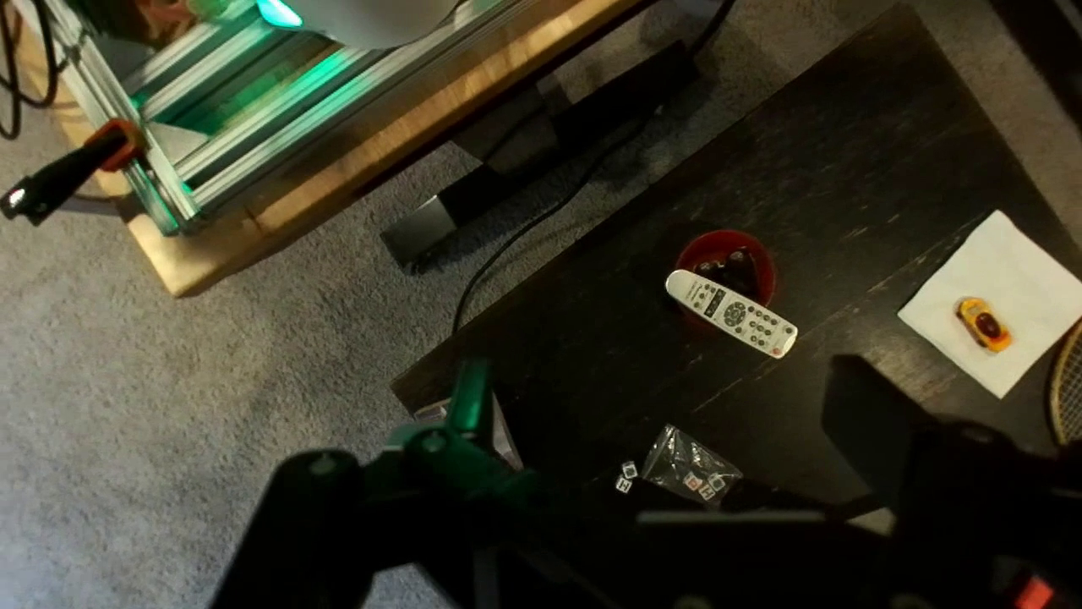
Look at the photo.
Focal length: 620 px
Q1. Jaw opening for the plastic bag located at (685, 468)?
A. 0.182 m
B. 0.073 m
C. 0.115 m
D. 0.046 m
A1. B. 0.073 m

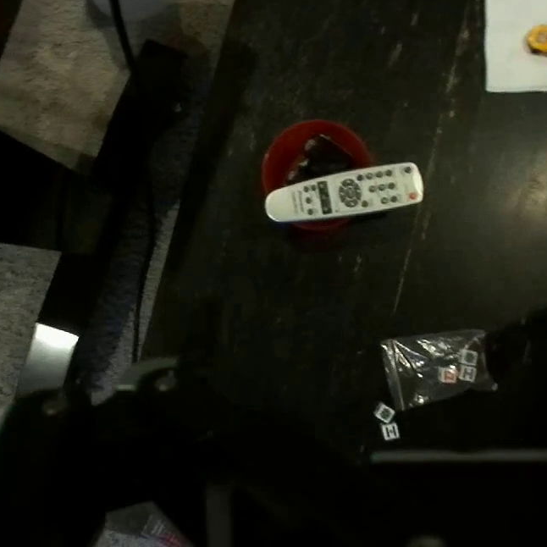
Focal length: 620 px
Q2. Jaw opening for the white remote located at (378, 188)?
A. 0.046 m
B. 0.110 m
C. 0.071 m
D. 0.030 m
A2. A. 0.046 m

